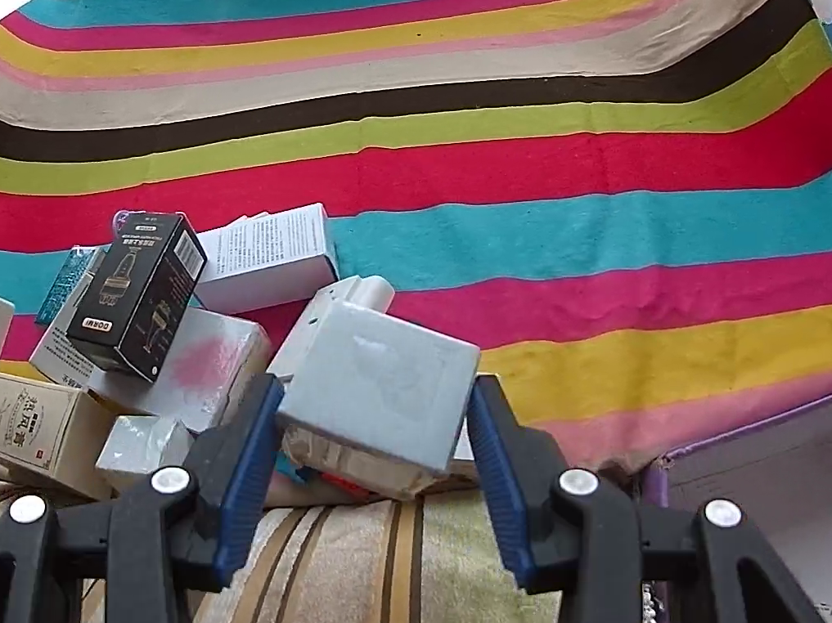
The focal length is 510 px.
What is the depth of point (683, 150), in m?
0.333
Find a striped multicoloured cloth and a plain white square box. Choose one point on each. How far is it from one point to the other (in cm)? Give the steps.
Striped multicoloured cloth: pixel (575, 115), depth: about 37.4 cm
Plain white square box: pixel (380, 385), depth: about 10.6 cm
Offset in the image plane: about 21.1 cm
Depth offset = 37.4 - 10.6 = 26.8 cm
Distance = sqrt(offset in the image plane^2 + depth offset^2) = sqrt(21.1^2 + 26.8^2) = 34.1 cm
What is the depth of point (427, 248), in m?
0.310
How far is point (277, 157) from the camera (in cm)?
39.4
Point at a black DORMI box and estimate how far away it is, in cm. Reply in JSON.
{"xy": [139, 293], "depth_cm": 22.4}
